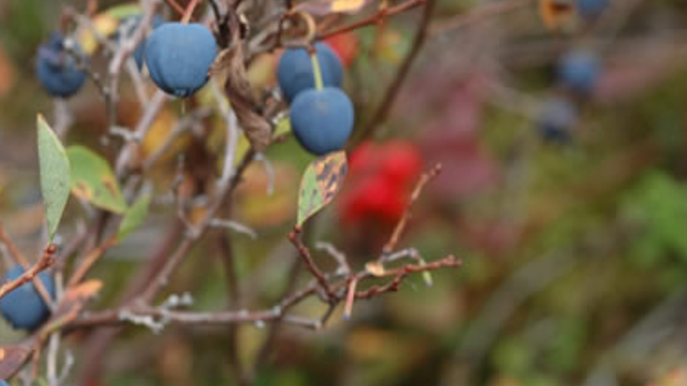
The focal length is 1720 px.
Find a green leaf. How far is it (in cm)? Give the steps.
Pixel: (51, 173)
Edge pixels: (41, 115), (55, 232)
Apparent size = √((55 − 41)² + (232 − 115)²) = 118 px
Real size ≈ 1.3 cm
Distance from the camera = focal length × real size / apparent size = 1720 × 1.3 / 118 = 18.9 cm
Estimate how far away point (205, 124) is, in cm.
26.9
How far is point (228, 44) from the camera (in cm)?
20.8
